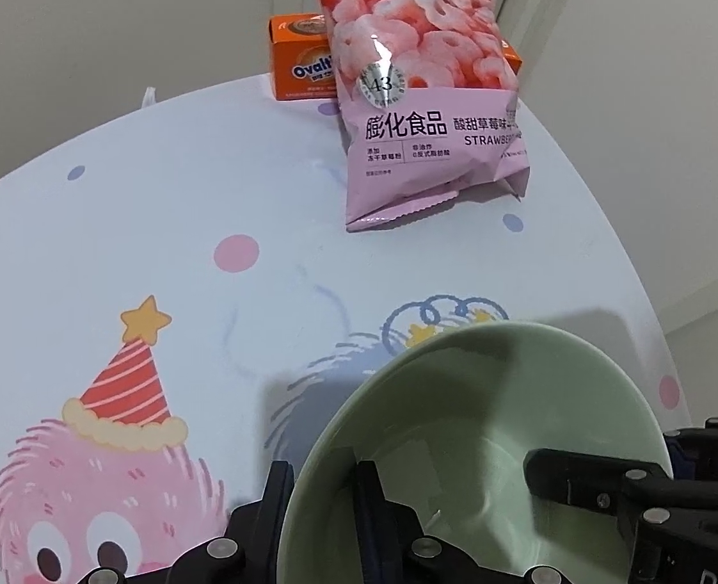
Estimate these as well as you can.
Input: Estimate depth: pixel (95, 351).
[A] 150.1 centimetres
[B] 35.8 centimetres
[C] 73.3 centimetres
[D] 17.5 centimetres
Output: D
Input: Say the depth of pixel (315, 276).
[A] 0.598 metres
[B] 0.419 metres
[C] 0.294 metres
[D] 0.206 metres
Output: D
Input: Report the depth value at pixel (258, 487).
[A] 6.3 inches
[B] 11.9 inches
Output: A
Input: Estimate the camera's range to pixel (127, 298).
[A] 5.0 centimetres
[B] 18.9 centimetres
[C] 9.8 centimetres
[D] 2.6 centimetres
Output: B
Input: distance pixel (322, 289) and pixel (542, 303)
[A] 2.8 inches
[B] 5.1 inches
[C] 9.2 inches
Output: B
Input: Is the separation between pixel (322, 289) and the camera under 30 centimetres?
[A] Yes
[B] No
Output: A
